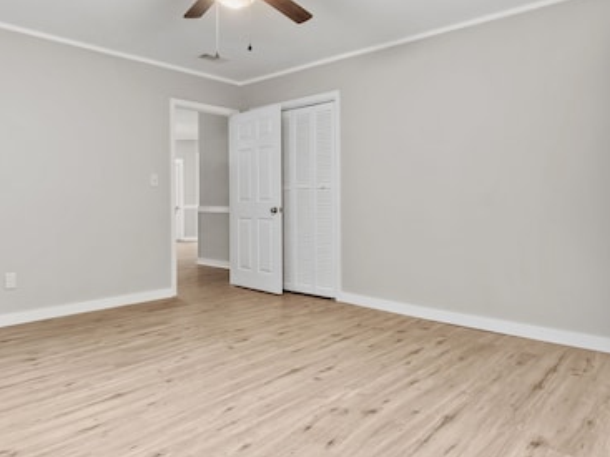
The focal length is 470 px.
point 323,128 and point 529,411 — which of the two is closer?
point 529,411

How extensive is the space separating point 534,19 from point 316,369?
3025 millimetres

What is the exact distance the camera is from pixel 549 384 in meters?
2.74

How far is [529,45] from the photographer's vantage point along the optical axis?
357 cm

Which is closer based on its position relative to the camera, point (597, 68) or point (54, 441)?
point (54, 441)

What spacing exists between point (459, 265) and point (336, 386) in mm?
1844

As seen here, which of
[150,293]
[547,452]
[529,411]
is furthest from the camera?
[150,293]

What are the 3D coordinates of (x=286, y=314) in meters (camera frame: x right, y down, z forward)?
(-0.18, 0.79, 4.36)

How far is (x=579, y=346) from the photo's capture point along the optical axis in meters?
3.42

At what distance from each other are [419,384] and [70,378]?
6.72 feet

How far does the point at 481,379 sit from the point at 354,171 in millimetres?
2474

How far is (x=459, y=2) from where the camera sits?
3.48 m

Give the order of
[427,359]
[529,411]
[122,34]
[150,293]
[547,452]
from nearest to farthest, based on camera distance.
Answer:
[547,452], [529,411], [427,359], [122,34], [150,293]

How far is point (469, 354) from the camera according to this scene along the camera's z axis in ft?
10.6

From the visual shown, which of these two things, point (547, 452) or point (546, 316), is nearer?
point (547, 452)

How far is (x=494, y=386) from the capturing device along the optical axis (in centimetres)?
270

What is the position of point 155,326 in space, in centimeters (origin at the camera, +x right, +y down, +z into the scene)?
(-126, 82, 392)

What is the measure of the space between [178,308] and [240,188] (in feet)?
5.71

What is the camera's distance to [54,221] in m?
4.21

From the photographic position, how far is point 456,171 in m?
4.02

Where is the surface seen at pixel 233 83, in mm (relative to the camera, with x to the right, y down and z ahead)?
(-899, -1810, 5750)

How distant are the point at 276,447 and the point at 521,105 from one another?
306 cm

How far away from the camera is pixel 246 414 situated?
2.31m
